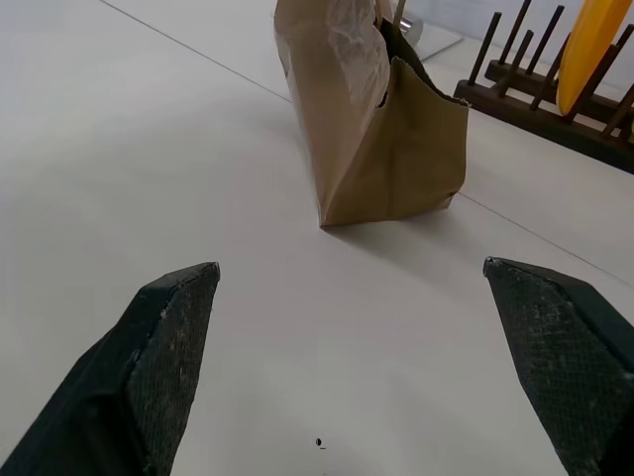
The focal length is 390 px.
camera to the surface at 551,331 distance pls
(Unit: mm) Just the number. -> 75
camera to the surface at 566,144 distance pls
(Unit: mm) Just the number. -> 405
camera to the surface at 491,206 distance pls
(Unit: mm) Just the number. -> 317
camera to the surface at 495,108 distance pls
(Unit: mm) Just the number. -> 430
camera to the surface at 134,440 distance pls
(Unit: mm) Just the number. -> 60
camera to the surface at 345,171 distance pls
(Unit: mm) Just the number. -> 240
